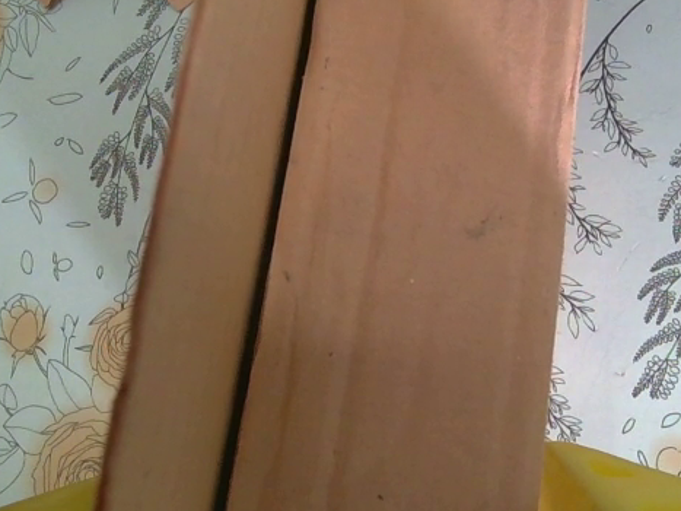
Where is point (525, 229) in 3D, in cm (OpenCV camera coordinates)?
(2.4, -0.3, 7.3)

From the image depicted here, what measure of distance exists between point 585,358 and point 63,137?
0.19 metres

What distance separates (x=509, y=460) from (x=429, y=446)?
0.01 metres

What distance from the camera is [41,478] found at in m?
0.18

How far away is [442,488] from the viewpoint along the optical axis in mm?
67

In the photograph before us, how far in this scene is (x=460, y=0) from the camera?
80mm

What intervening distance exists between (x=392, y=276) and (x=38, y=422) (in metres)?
0.16

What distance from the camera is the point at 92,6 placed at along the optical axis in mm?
216

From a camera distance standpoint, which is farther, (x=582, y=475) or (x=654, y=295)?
(x=654, y=295)

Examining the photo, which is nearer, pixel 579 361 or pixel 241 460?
pixel 241 460

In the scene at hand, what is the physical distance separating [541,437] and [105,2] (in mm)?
219

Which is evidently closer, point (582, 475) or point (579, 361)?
point (582, 475)

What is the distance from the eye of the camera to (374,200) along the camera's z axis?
0.242 feet

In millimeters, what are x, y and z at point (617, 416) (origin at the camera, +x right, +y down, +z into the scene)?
(81, 47, 162)

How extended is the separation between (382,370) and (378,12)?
4.9 cm

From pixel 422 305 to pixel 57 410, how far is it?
6.33 inches

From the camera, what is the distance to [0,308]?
196 mm

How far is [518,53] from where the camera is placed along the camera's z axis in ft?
0.26

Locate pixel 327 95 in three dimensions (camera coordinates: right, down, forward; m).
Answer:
(-0.002, -0.021, 0.077)

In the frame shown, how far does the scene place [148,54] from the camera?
0.684 ft

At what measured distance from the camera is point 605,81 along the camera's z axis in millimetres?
183
